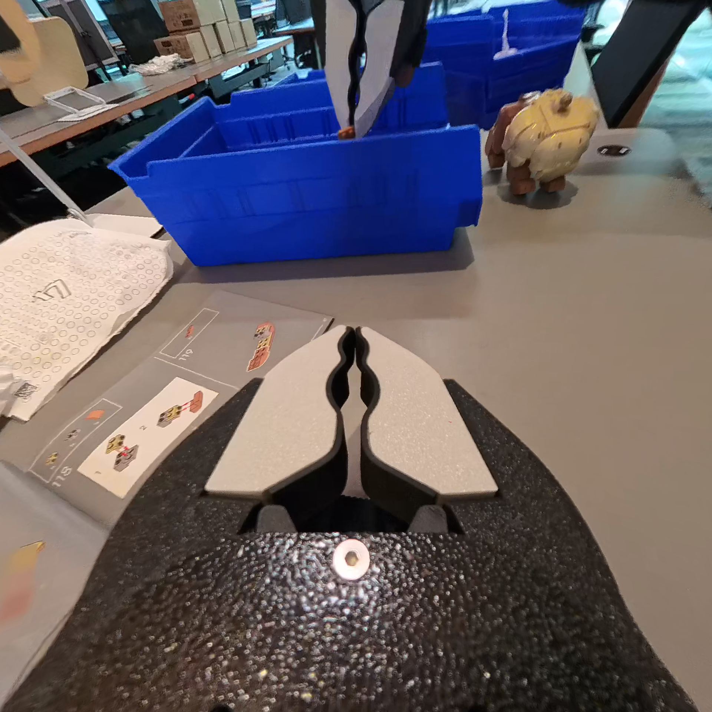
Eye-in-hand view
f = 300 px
Measured in 3D, the distance from the worktop at pixel (559, 327) to the instruction sheet at pixel (216, 369) is 25.6cm.
Measured from the camera, the spot at pixel (425, 212) is 25.1cm away.
Depth-wise, of the worktop at pixel (559, 327) and the spot at pixel (301, 102), the nearer is the worktop at pixel (559, 327).
The depth of the instruction sheet at pixel (216, 369) is 22.6cm.
